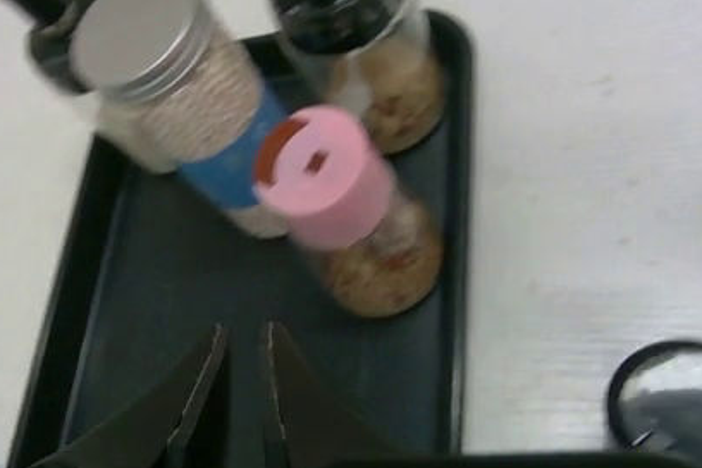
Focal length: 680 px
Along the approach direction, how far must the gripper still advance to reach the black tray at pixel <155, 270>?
17.2 centimeters.

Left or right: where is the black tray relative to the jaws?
Left.

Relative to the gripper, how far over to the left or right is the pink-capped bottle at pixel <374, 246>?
Right: 4.9 centimeters.

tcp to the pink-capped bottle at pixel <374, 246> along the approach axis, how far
10.0 centimeters.

